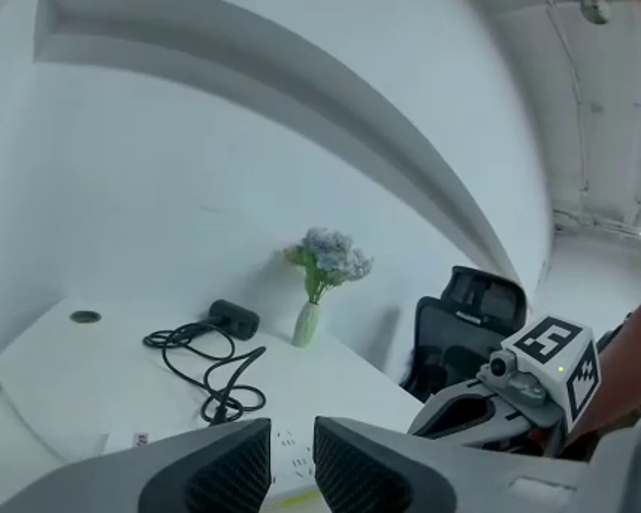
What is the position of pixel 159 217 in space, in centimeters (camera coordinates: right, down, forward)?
(-39.7, -11.2, 49.2)

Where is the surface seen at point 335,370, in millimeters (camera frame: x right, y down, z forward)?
(41, 281, 517)

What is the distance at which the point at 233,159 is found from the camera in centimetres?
58.3

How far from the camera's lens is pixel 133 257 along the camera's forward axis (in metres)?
0.465

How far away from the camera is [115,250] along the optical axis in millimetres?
440

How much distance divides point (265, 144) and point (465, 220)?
1.217 metres

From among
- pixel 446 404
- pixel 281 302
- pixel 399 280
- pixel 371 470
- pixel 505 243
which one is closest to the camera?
pixel 371 470

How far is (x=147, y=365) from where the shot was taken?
286mm

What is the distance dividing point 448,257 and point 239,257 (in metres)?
1.211

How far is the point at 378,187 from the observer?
89.2 centimetres

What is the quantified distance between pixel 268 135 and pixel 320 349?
2.112ft

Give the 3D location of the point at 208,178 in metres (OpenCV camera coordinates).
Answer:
(-0.287, -0.213, 0.552)

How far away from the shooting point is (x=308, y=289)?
2.018 ft

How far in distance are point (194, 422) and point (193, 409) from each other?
0.089 ft

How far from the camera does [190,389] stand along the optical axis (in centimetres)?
27.5

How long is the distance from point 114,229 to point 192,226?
19.9 centimetres

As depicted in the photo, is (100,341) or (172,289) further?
(172,289)

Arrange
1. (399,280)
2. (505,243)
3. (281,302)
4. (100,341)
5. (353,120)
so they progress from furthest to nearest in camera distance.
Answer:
(505,243), (399,280), (353,120), (281,302), (100,341)

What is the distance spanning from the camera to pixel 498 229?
1.286m

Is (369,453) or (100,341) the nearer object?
(369,453)

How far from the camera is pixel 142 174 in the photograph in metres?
0.463

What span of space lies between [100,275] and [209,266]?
290 millimetres

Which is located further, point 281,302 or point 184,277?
point 281,302
